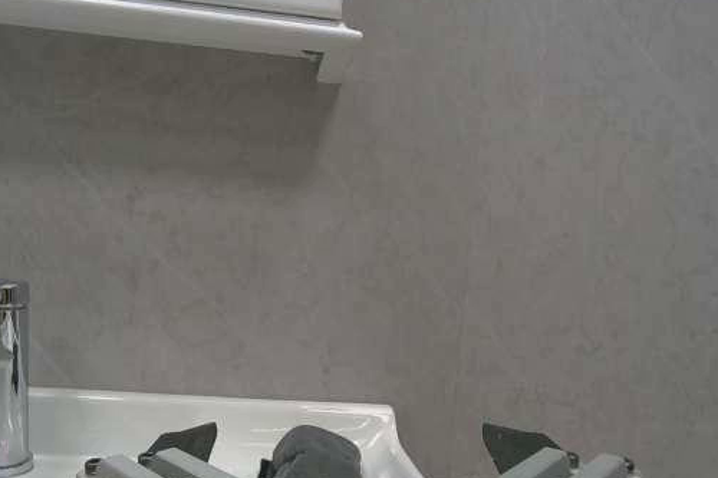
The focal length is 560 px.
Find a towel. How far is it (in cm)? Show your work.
Pixel: (318, 455)
Endpoints: (272, 454), (361, 454)
Apparent span = 361 - 272 = 89 px
True span ≈ 8.9 cm
Distance = focal length * true span / apparent span = 560 * 8.9 / 89 = 56.0 cm
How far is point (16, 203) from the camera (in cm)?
60.7
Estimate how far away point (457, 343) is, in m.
0.674
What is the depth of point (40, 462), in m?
0.580
